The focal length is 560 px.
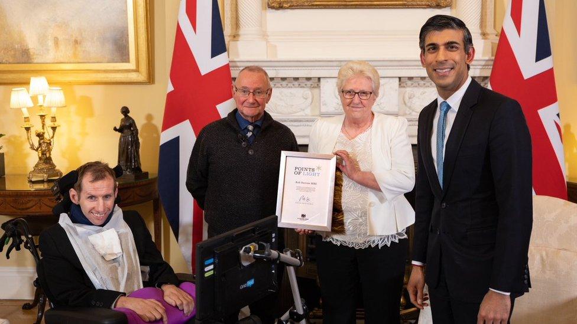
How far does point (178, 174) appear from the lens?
145 inches

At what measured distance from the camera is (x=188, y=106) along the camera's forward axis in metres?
3.68

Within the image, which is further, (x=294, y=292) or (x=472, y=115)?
(x=294, y=292)

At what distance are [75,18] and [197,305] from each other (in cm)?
326

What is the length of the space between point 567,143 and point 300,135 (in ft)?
6.50

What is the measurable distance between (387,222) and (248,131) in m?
0.78

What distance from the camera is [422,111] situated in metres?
1.91

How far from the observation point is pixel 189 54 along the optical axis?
3.67 m

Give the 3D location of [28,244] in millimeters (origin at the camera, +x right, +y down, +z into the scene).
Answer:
(-1204, 383, 2578)

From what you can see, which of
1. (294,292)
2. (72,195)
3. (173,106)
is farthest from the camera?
(173,106)

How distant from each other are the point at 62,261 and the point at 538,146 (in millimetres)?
2931

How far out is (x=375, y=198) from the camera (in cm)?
241

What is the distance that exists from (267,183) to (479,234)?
3.99 feet

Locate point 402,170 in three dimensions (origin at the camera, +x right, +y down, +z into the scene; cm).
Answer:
(50, 4, 242)

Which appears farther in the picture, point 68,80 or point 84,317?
point 68,80

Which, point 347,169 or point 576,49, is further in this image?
point 576,49

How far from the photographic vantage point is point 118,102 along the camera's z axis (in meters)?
4.19

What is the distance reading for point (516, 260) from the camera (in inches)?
60.2

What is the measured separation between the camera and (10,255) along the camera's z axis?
4.25m

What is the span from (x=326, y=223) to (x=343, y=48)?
1.93m

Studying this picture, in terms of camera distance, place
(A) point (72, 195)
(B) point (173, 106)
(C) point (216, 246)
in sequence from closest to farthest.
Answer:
(C) point (216, 246) < (A) point (72, 195) < (B) point (173, 106)

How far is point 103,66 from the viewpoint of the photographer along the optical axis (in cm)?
411

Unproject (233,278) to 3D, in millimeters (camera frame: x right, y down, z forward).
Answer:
(-150, 321, 1528)
